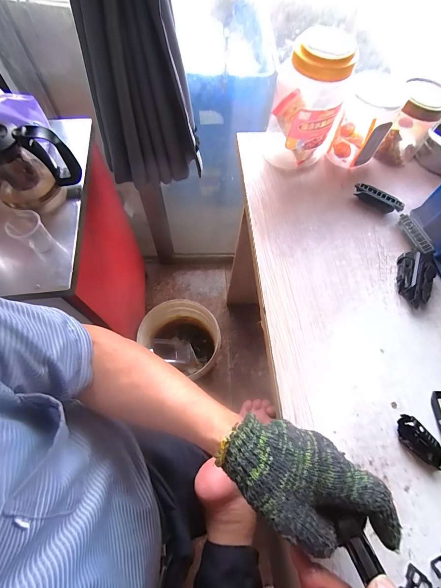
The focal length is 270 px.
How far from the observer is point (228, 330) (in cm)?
113.6

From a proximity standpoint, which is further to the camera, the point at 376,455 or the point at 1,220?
the point at 1,220

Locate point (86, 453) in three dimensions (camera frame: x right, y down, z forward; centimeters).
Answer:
(-14.7, 17.4, 30.7)

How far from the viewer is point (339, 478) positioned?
0.229 metres

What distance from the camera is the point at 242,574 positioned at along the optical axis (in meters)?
0.407

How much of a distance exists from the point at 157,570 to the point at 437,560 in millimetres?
291

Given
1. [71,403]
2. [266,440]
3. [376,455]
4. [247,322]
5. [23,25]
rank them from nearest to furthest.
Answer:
[266,440], [376,455], [71,403], [23,25], [247,322]

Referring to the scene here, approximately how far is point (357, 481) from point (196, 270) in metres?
1.094

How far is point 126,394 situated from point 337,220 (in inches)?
15.64

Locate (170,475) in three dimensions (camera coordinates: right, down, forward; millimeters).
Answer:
(-76, 275, 424)

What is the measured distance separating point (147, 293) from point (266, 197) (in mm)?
884

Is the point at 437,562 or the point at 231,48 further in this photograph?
the point at 231,48

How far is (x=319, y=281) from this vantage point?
1.302 feet

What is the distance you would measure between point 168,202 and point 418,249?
1050 mm

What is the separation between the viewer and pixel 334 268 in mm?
407

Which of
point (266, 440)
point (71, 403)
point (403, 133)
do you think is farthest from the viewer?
point (403, 133)

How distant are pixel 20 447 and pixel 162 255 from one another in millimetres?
1072

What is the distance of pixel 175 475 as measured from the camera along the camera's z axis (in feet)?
1.396

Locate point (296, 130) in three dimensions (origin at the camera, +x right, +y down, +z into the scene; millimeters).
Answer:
(115, -250, 413)

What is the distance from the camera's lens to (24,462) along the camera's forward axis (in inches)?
8.50

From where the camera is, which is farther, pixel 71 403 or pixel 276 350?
pixel 71 403

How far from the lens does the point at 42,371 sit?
269 mm

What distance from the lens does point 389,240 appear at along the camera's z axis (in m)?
0.430
